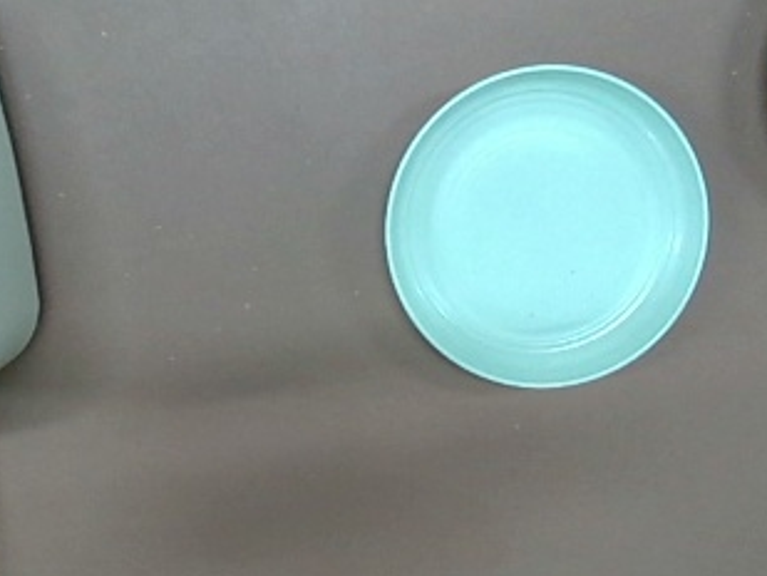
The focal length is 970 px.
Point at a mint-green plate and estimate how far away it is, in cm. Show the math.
Pixel: (547, 222)
Edges: (385, 225), (706, 225)
Span in the image = 706 - 385 = 321 px
Physical span ~ 20.0 cm
Depth = focal length * physical span / span in the image = 970 * 20.0 / 321 = 60.4 cm
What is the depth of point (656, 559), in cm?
65.2
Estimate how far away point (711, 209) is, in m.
0.614
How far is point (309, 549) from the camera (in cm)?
64.4
